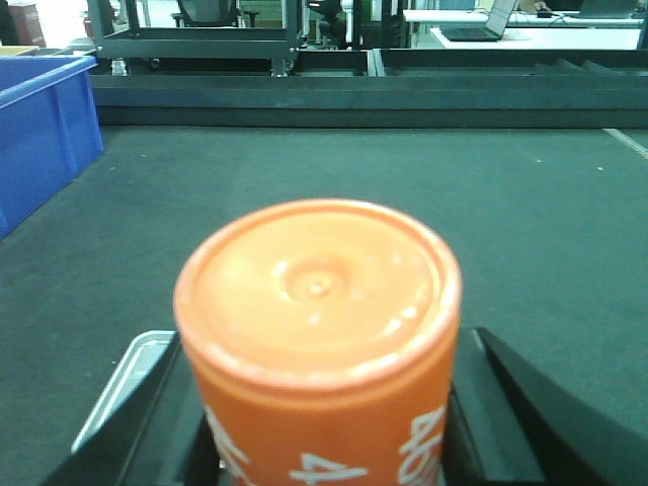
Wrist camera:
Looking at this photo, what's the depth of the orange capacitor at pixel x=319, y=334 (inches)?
~2.8 inches.

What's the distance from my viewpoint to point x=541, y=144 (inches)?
~36.7 inches.

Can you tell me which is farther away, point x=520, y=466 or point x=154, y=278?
Point x=154, y=278.

